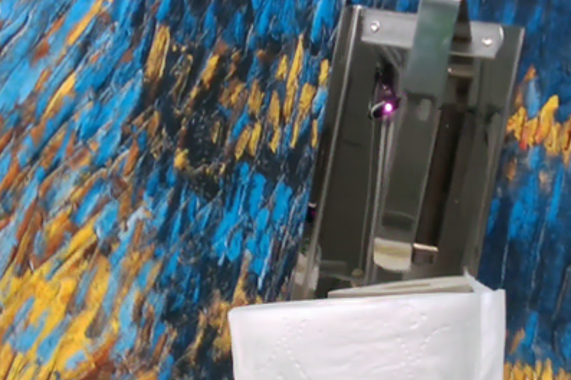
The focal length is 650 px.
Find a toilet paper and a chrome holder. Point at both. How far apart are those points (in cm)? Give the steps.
Toilet paper: pixel (351, 356), depth ≈ 21.3 cm
Chrome holder: pixel (425, 64), depth ≈ 29.9 cm
Gap across the image ≈ 12.3 cm
Depth gap = 29.9 − 21.3 = 8.6 cm
Total distance = √(gap across the image² + depth gap²) = √(12.3² + 8.6²) = 15.0 cm
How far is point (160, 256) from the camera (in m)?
0.39
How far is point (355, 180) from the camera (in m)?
0.37
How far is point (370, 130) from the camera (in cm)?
37.3
